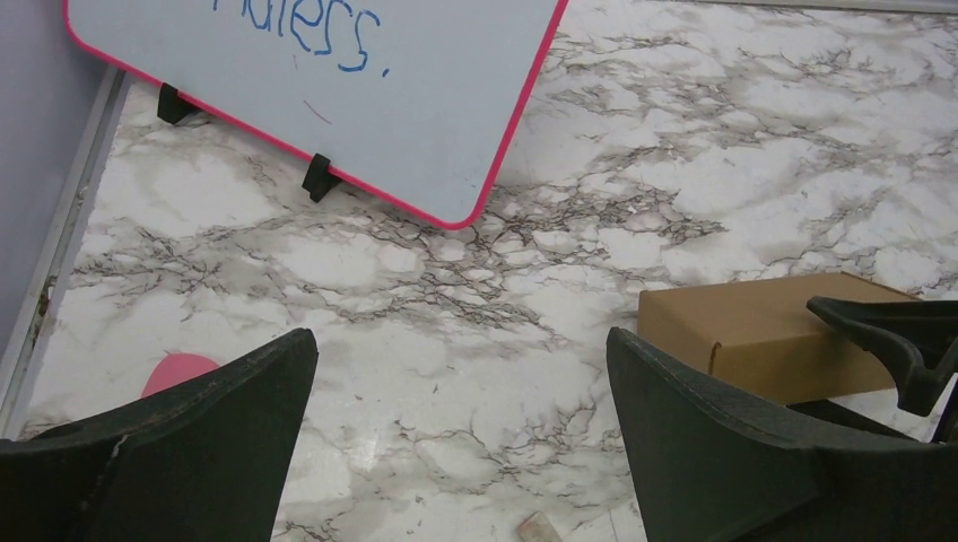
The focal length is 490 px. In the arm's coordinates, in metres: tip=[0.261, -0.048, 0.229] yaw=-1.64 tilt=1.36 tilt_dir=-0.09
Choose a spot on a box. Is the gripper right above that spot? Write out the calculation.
Box: at (740, 328)
Where the gripper would land: (441, 448)
Gap right in the picture ≈ 0.186 m
Gap up in the picture ≈ 0.063 m
Picture right, in the arm's axes = (cos(yaw), sin(yaw)) = (cos(-1.64), sin(-1.64)) = (-0.069, -0.998)
Picture up, in the arm's axes = (-sin(yaw), cos(yaw)) = (0.998, -0.069)
Move = gap right × picture right + gap up × picture up = 0.186 × (-0.069, -0.998) + 0.063 × (0.998, -0.069) = (0.050, -0.190) m
Goal = tip + move = (0.261, -0.048) + (0.050, -0.190) = (0.311, -0.238) m
Distance to move = √(0.050² + (-0.190)²) = 0.196 m
Lined up (within 0.02 m)? 0.196 ≥ 0.02, so no
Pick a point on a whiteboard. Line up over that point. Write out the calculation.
Whiteboard: at (381, 84)
Where the gripper would land: (441, 448)
Gap right in the picture ≈ -0.056 m
Gap up in the picture ≈ 0.245 m
Picture right, in the arm's axes = (cos(yaw), sin(yaw)) = (cos(-1.64), sin(-1.64)) = (-0.069, -0.998)
Picture up, in the arm's axes = (-sin(yaw), cos(yaw)) = (0.998, -0.069)
Move = gap right × picture right + gap up × picture up = -0.056 × (-0.069, -0.998) + 0.245 × (0.998, -0.069) = (0.248, 0.039) m
Goal = tip + move = (0.261, -0.048) + (0.248, 0.039) = (0.509, -0.009) m
Distance to move = √(0.248² + 0.039²) = 0.251 m
Lined up before moving (within 0.02 m)? 0.251 ≥ 0.02, so no
